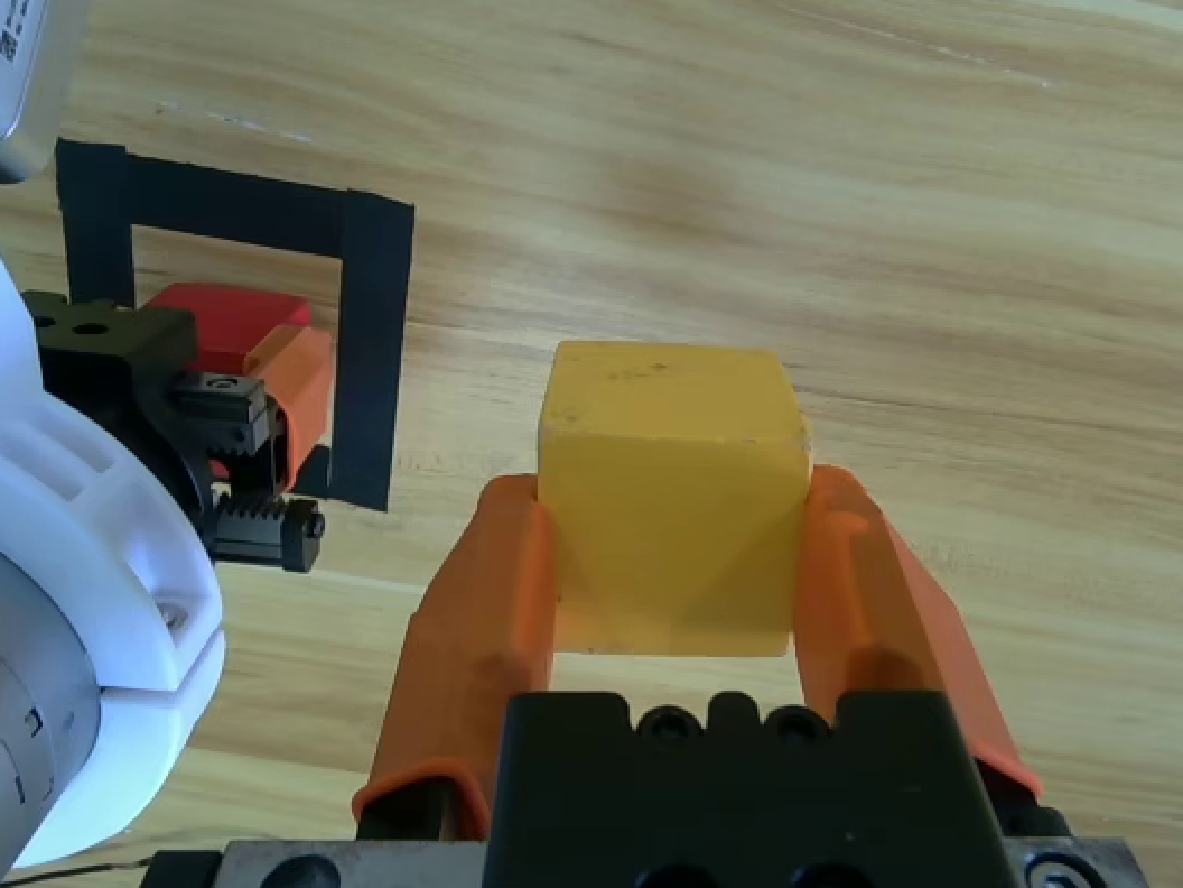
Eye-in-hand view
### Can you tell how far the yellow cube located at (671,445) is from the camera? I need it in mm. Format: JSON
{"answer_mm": 129}

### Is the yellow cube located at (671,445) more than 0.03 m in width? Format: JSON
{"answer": true}

